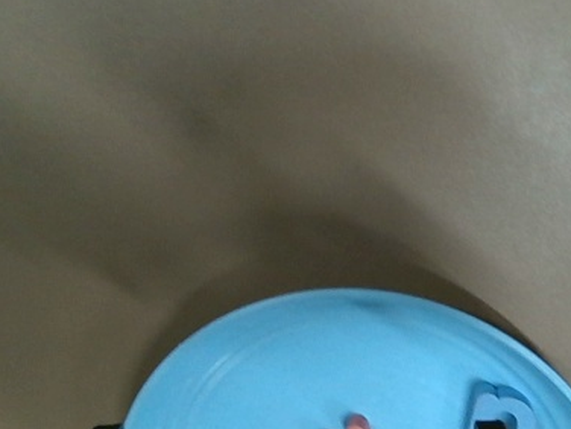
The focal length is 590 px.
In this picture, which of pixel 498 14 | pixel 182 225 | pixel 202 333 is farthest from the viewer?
pixel 182 225

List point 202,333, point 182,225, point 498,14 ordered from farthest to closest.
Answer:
1. point 182,225
2. point 202,333
3. point 498,14

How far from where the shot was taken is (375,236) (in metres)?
0.218

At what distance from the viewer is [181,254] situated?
23.8 centimetres

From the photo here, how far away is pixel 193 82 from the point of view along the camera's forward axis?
0.222m

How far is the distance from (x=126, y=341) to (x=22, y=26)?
5.15 inches

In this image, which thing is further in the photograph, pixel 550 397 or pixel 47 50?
pixel 47 50

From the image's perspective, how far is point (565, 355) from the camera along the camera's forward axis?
21.1cm

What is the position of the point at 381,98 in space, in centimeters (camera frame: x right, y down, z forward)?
(3.5, -4.1, 20.7)

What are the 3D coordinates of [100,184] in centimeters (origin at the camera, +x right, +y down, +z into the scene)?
(-7.2, -1.2, 24.0)

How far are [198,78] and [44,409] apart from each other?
16.4cm

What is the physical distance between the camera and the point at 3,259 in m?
0.258

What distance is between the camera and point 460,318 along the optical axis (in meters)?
0.191

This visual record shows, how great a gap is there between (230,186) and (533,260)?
0.116 meters

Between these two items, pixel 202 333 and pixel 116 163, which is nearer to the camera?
pixel 202 333

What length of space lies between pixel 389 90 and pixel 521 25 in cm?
4.9

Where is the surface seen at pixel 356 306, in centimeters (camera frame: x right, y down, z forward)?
(2.6, 3.3, 21.2)

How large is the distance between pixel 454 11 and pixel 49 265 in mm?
189

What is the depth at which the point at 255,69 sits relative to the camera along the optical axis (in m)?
0.216

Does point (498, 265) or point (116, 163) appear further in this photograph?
point (116, 163)

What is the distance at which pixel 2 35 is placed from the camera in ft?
0.773

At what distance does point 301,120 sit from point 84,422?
0.165 metres

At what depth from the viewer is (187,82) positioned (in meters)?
0.223
